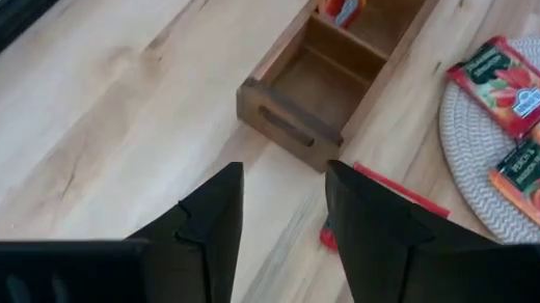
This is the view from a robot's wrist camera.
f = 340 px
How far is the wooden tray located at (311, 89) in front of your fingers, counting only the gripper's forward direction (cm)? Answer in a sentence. Along the gripper's pointing direction, the wooden tray located at (311, 89) lies ahead of the fingertips by 16.1 cm.
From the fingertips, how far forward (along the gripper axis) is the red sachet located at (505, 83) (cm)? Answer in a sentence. The approach depth from the fingertips to the red sachet located at (505, 83) is about 16.3 cm.
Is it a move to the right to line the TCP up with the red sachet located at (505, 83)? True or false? true
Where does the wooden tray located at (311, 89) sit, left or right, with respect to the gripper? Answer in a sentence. To line up with the wooden tray located at (311, 89), the gripper must shift right.
